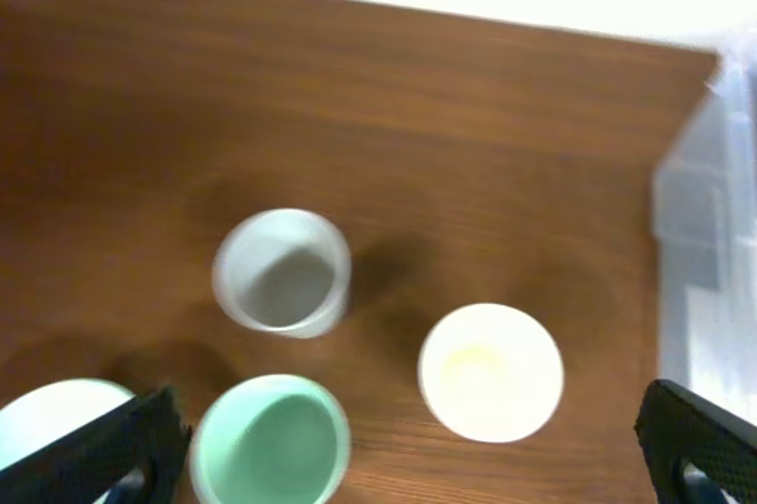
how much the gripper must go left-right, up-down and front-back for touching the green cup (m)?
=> Left: 0.099 metres, down: 0.202 metres, forward: 0.153 metres.
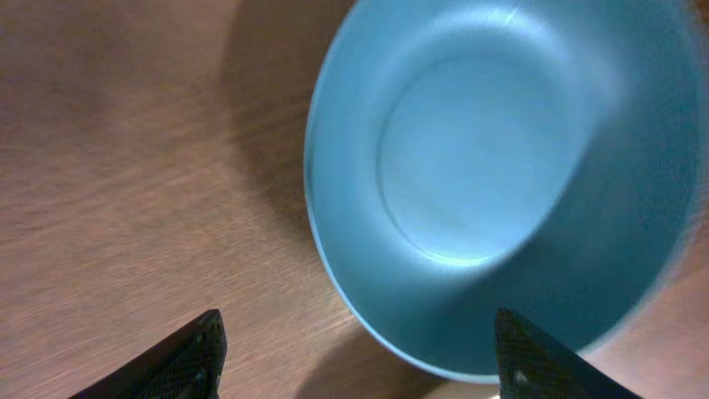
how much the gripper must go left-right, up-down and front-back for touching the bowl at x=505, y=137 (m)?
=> Right: 0.087 metres, up: 0.018 metres, forward: 0.129 metres.
